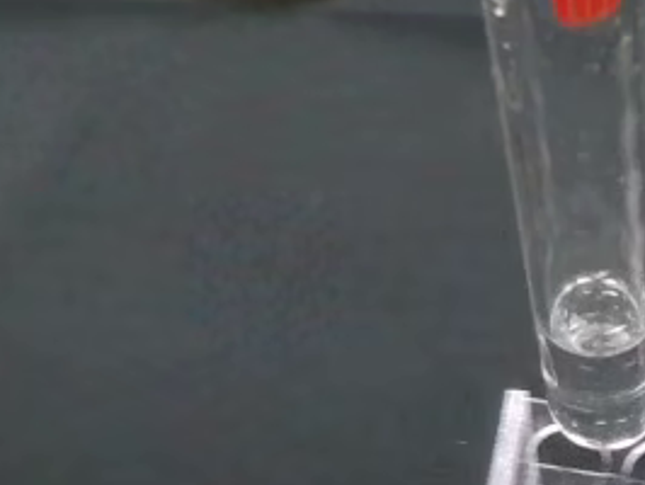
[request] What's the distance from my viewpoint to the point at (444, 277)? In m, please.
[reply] ~0.490 m
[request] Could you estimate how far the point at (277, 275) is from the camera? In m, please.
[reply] ~0.502 m
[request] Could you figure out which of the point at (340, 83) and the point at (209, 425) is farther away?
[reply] the point at (340, 83)
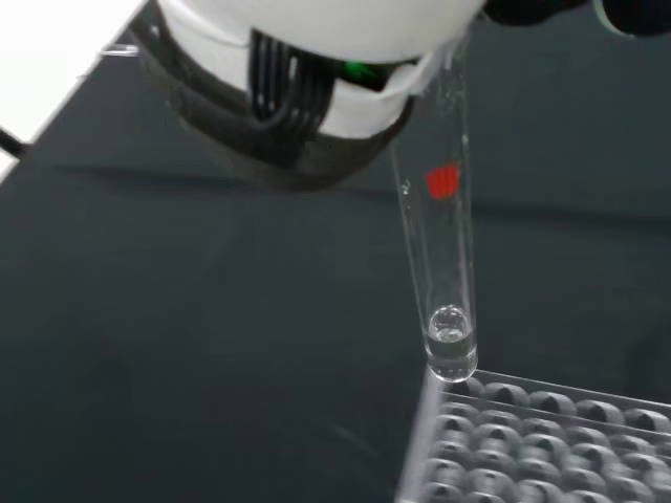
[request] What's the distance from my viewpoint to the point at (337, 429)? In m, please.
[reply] ~0.427 m
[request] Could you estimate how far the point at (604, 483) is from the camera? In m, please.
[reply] ~0.377 m
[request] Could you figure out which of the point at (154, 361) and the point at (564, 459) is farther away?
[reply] the point at (154, 361)
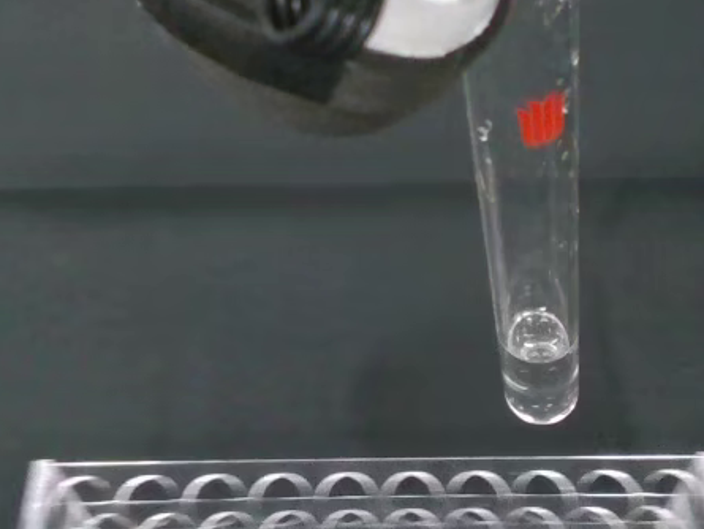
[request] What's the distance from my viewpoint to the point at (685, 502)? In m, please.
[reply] ~0.385 m
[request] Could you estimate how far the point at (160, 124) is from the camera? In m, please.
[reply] ~0.567 m
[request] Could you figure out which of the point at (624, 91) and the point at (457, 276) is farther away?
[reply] the point at (624, 91)
